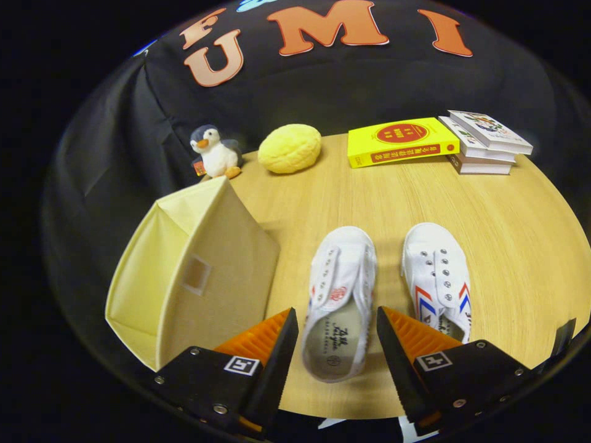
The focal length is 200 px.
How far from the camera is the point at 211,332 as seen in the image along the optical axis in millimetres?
167

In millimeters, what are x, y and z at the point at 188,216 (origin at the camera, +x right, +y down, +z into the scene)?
(-183, -12, 310)

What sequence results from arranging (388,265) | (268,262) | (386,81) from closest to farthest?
(388,265)
(268,262)
(386,81)

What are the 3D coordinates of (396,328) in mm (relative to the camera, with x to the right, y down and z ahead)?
(59, 76, 97)

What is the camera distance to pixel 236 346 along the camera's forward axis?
90mm

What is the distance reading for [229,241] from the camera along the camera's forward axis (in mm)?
230

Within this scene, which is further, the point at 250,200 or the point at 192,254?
the point at 250,200

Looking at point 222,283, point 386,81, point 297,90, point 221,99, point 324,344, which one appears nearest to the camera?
point 324,344

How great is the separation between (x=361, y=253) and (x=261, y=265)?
5.72 inches

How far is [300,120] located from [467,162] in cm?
56.5

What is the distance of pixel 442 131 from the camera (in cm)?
32.8

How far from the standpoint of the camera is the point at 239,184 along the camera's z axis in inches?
21.88

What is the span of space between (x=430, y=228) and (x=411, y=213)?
0.254ft

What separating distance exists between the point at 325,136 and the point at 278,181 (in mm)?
264

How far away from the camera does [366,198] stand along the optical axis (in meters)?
0.358

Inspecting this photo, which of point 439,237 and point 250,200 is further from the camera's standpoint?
point 250,200

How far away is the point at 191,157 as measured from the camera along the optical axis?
90.0cm

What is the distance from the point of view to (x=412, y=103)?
457mm

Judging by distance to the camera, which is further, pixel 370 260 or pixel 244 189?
pixel 244 189

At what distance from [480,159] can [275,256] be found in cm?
46.8

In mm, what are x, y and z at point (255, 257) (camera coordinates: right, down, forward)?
(-57, 57, 275)

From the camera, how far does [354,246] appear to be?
229mm

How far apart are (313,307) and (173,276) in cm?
14.1
